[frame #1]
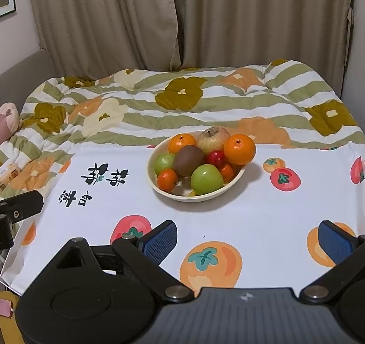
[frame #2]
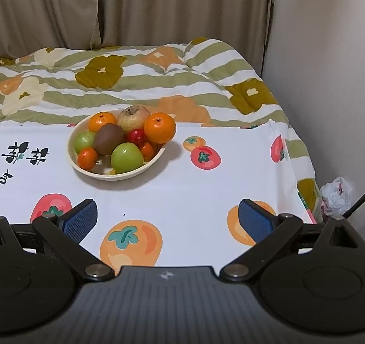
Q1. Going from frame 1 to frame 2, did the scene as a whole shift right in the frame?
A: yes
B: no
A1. B: no

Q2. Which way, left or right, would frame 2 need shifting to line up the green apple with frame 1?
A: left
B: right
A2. B: right

